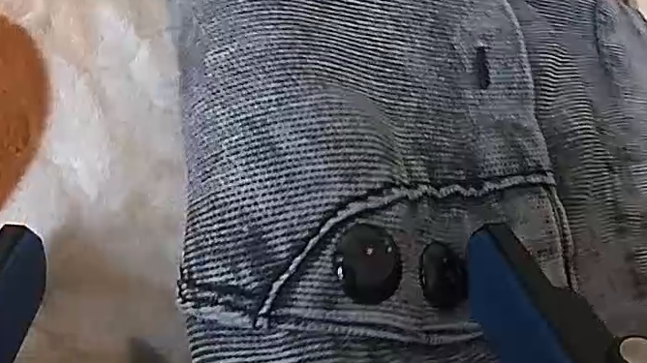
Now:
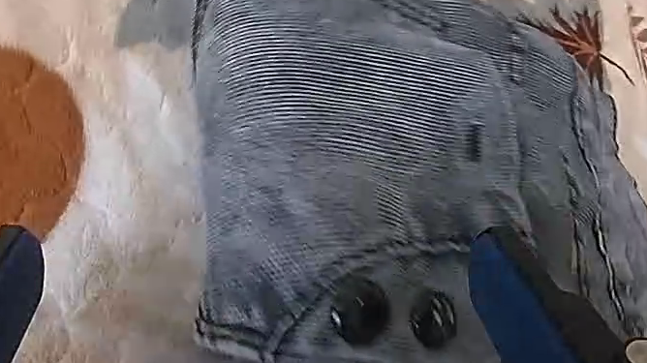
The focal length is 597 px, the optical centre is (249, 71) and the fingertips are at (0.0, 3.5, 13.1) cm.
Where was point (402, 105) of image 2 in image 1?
[397, 26]
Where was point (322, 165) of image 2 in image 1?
[312, 92]
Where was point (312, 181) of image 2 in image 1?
[302, 110]
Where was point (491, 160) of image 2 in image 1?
[502, 86]
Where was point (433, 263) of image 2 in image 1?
[439, 209]
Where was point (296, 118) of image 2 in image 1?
[280, 39]
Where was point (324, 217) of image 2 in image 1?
[319, 152]
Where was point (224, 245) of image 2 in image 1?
[203, 191]
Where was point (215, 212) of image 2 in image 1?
[191, 153]
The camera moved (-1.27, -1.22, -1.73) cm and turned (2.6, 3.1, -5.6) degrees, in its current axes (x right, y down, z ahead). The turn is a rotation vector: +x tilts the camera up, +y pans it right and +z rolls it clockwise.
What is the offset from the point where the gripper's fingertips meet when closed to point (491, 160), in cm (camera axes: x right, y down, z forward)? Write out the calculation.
Match in image 1: (502, 86)
Lens distortion: too large to triangulate
Depth ≈ 14.9 cm
Right of the camera ≈ 6.5 cm
Down from the camera ≈ 2.4 cm
From the fingertips = (right, down, depth) - fingertips = (6.5, 2.4, 14.9) - (0.0, 3.5, 13.1) = (6.5, -1.1, 1.8) cm
Between the fingers? no
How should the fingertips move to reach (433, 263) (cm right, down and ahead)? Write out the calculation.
Match in image 1: (439, 209)
Lens distortion: too large to triangulate
Depth ≈ 12.3 cm
Right of the camera ≈ 4.1 cm
Down from the camera ≈ 4.3 cm
From the fingertips = (right, down, depth) - fingertips = (4.1, 4.3, 12.3) - (0.0, 3.5, 13.1) = (4.1, 0.8, -0.8) cm
Between the fingers? maybe
